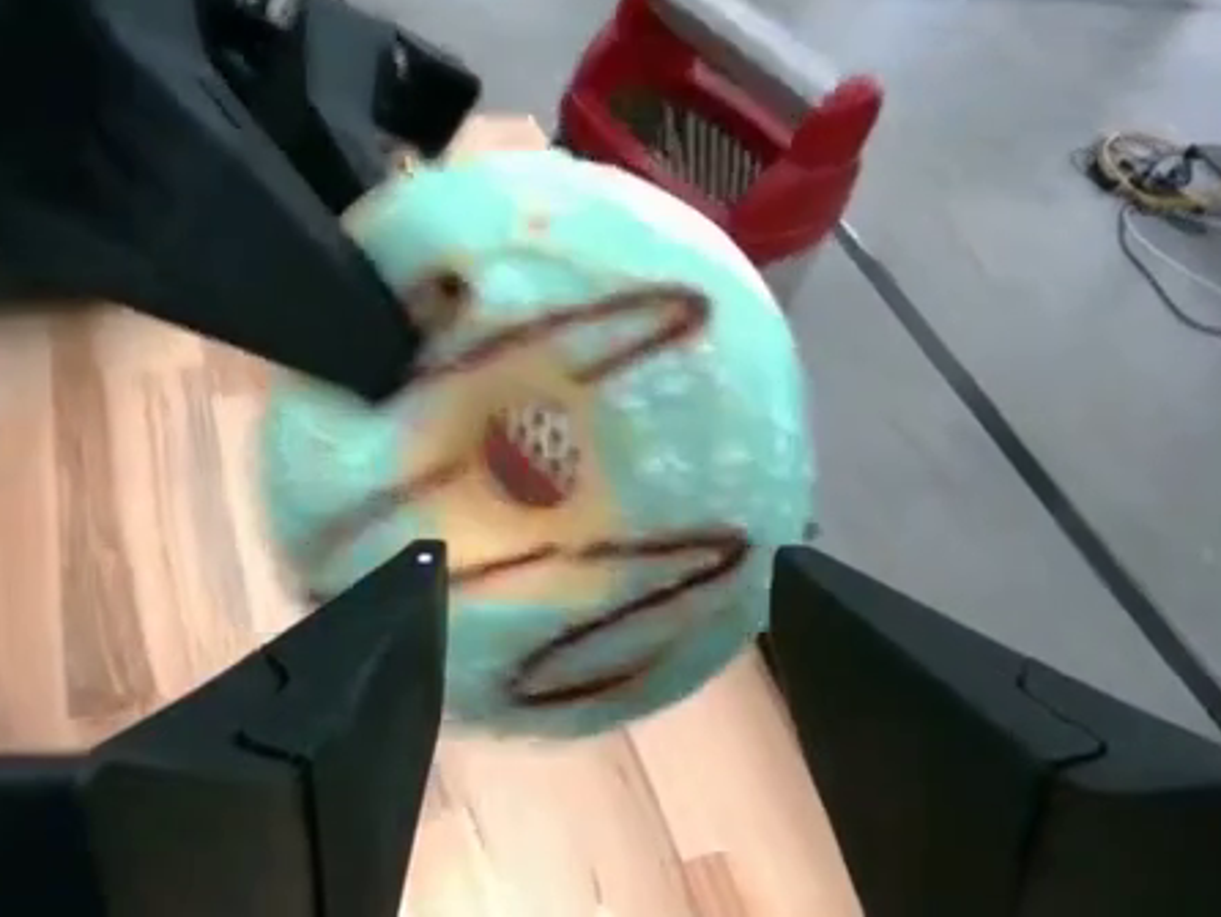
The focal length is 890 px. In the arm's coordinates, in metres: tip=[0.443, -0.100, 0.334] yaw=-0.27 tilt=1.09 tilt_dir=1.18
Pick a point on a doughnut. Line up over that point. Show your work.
Doughnut: pixel (587, 450)
Going straight down, the gripper lands at: (598, 612)
Gap right in the picture: about -0.005 m
Gap up in the picture: about 0.015 m
Picture right, in the arm's axes = (cos(yaw), sin(yaw)) = (cos(-0.27), sin(-0.27)) = (0.964, -0.267)
Picture up, in the arm's axes = (-sin(yaw), cos(yaw)) = (0.267, 0.964)
Move = gap right * picture right + gap up * picture up = -0.005 * (0.964, -0.267) + 0.015 * (0.267, 0.964) = (-0.001, 0.016) m
Goal = tip + move = (0.443, -0.100) + (-0.001, 0.016) = (0.442, -0.084) m
Distance to move = sqrt((-0.001)^2 + 0.016^2) = 0.016 m
Already lined up (within 0.02 m)? 0.016 < 0.02, so yes
